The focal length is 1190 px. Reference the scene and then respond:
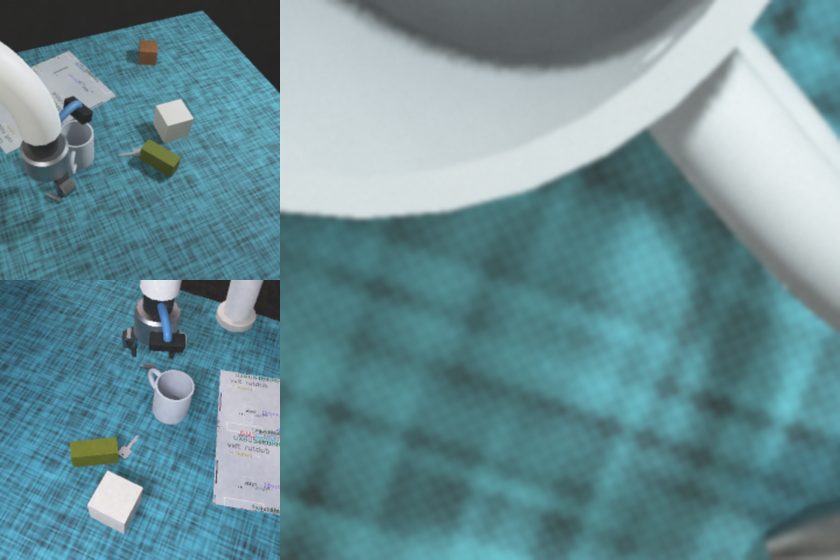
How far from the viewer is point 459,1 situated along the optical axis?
157 millimetres

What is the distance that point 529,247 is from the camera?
170 mm

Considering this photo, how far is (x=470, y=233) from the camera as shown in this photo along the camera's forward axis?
0.17 m

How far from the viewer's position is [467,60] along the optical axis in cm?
14.8

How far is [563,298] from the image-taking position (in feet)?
0.56
